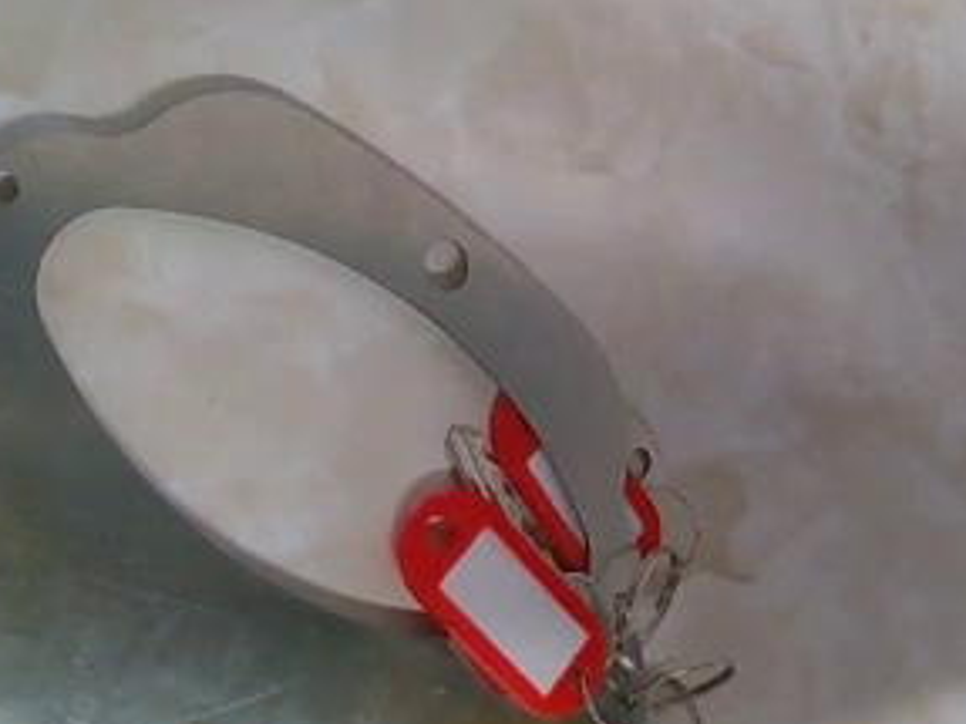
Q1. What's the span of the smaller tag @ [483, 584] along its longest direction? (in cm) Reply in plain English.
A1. About 4.7 cm, I think.

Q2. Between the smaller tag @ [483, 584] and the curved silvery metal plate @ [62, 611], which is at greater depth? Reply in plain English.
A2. The smaller tag is deeper.

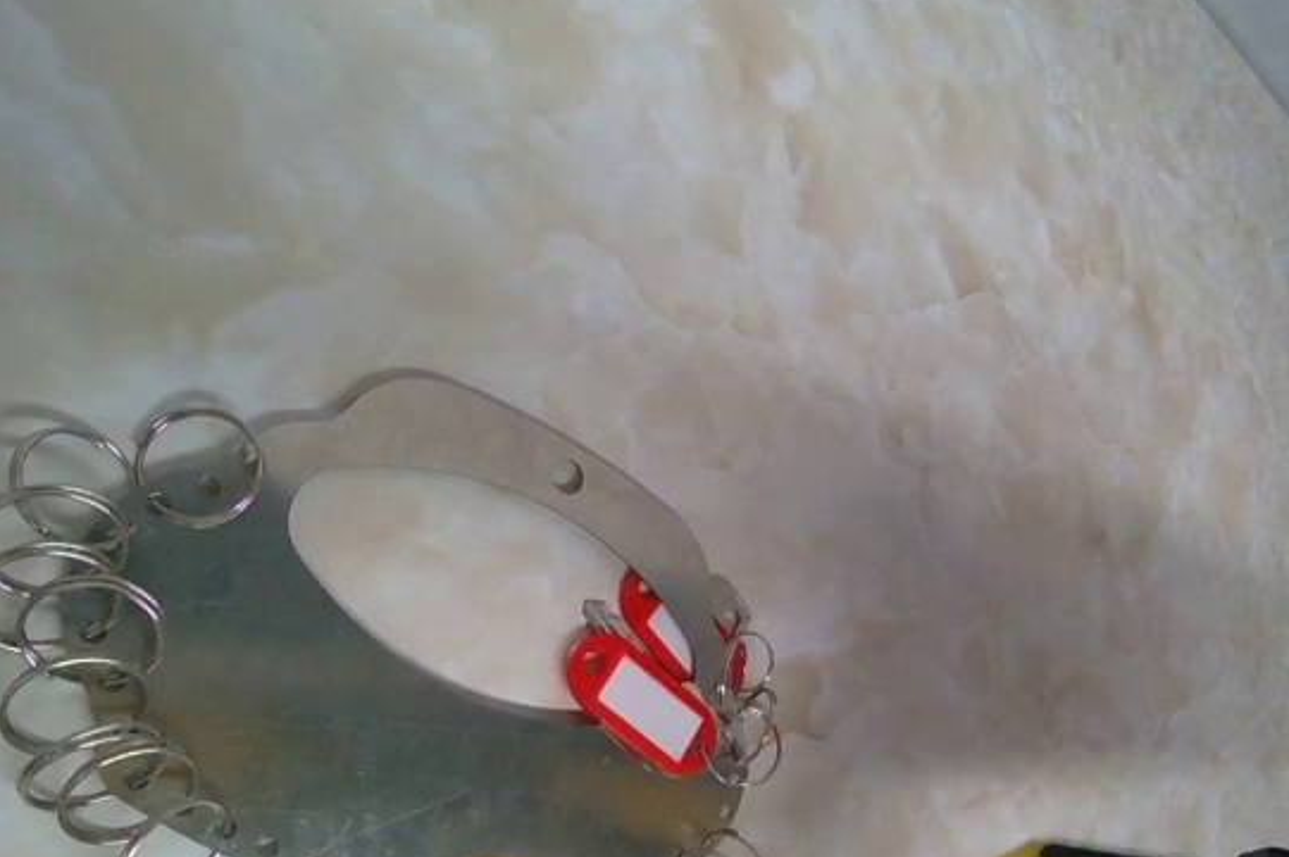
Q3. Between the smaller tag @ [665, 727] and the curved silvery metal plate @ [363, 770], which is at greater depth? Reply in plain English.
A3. The smaller tag is deeper.

